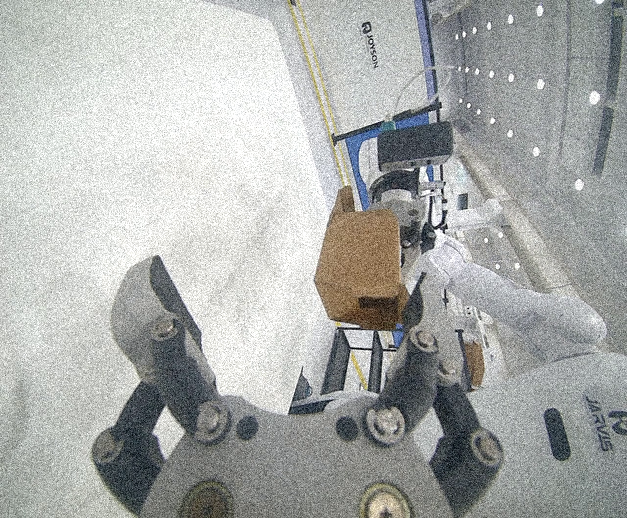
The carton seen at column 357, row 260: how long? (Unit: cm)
13.6 cm end to end.
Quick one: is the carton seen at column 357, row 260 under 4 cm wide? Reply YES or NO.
NO
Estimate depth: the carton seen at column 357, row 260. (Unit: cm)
Estimated at 22.4 cm.
